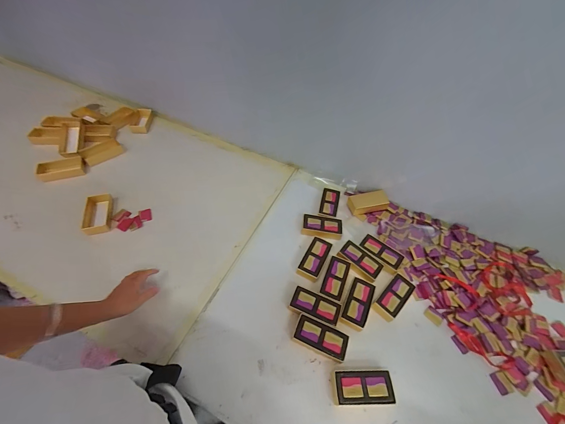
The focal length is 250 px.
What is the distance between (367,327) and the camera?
574mm

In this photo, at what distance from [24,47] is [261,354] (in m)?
1.572

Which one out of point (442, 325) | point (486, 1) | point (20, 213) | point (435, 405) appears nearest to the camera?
point (486, 1)

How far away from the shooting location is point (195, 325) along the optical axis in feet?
1.824

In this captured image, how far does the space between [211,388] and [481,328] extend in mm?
626

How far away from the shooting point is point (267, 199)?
79.0cm

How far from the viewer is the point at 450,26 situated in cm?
49.9

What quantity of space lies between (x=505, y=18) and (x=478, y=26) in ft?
0.140

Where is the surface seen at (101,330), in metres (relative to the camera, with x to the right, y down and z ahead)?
(-0.376, 0.246, 0.520)

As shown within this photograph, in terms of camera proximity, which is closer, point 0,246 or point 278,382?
point 278,382

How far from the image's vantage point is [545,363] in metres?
0.559

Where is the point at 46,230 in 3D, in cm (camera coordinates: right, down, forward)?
(-63.2, 4.8, 66.9)

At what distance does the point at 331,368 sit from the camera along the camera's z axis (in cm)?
52.3

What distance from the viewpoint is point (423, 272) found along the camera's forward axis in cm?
67.3

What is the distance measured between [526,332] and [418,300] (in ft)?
0.804

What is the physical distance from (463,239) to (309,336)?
0.555m

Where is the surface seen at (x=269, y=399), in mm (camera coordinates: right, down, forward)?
(-26, 363, 484)

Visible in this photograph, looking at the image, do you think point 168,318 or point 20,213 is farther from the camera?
point 20,213

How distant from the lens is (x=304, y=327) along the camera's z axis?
1.787 ft

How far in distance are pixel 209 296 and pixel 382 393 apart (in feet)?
1.354

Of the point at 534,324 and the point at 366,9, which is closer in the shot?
the point at 366,9

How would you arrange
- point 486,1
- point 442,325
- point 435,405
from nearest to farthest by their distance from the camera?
point 486,1 < point 435,405 < point 442,325

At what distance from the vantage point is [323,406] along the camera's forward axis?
485 millimetres
